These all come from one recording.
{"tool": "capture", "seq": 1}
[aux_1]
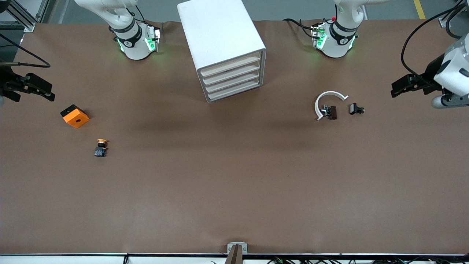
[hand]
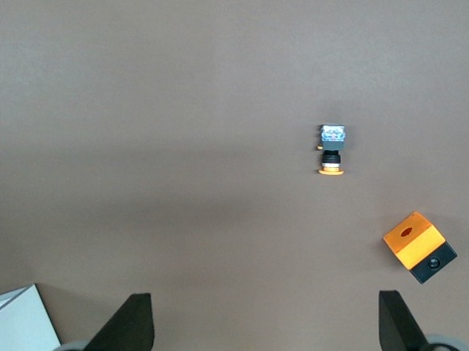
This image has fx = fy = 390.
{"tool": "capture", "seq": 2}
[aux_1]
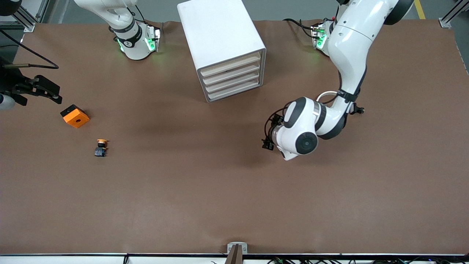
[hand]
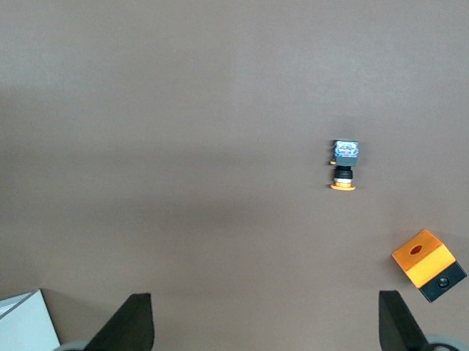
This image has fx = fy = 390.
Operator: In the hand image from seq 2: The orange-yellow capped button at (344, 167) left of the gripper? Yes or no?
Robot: no
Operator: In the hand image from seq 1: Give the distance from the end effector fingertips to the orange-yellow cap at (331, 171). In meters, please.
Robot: 0.440 m
